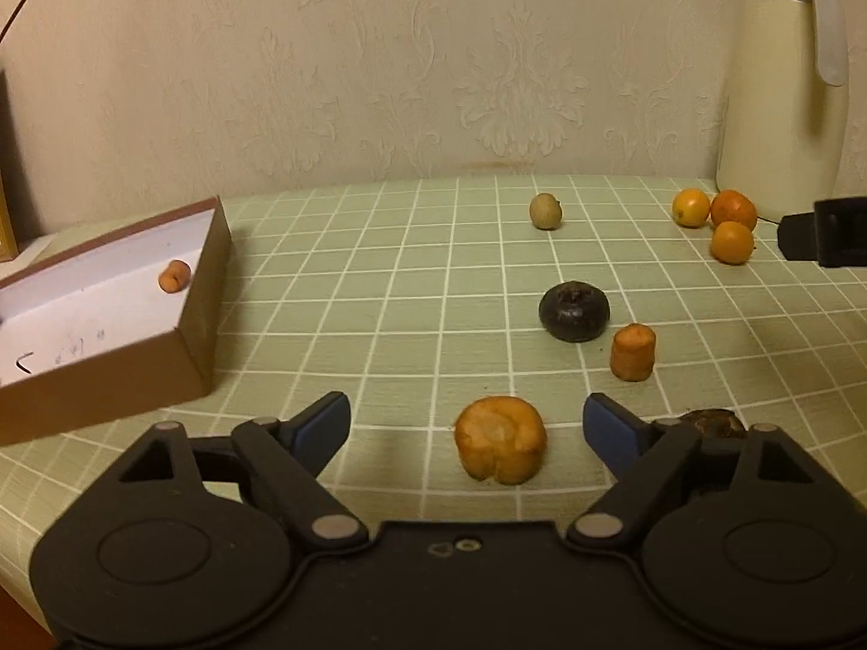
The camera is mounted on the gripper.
Prompt: Turning the photo upside down by spinning it 180 degrees, on which side would the dark round fruit seen at (574, 309) appear, left or right?
Response: left

Prompt: Which half of the frame is the worse place to drop a tool that must not touch the part of the brown box seen at (118, 366), left or right?
Response: left

